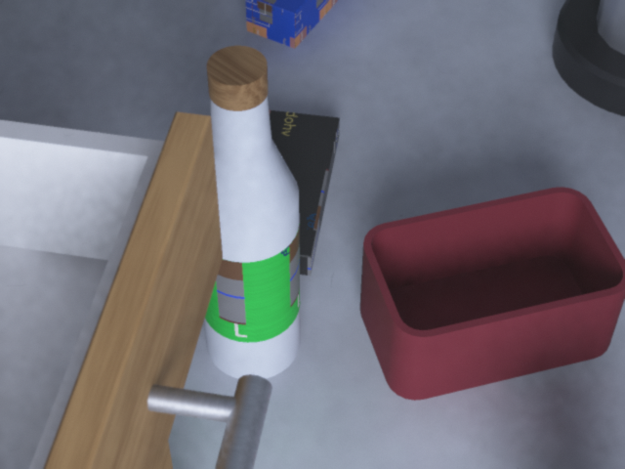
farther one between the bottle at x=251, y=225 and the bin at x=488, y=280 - The bin
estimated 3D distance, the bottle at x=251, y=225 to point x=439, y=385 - 17 centimeters
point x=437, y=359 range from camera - 70 centimeters
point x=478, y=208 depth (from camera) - 75 centimeters
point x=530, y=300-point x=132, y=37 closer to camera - Point x=530, y=300
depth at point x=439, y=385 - 73 centimeters
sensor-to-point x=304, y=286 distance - 79 centimeters
